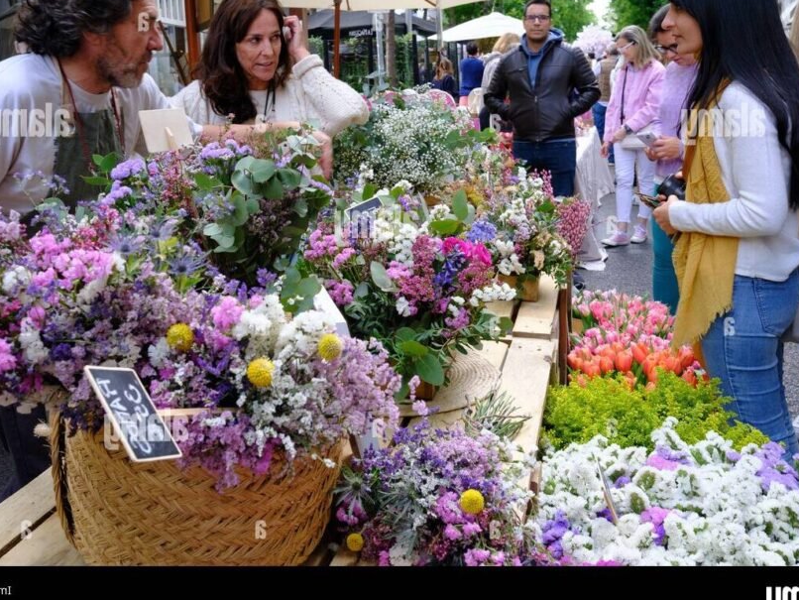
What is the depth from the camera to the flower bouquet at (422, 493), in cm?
168.6
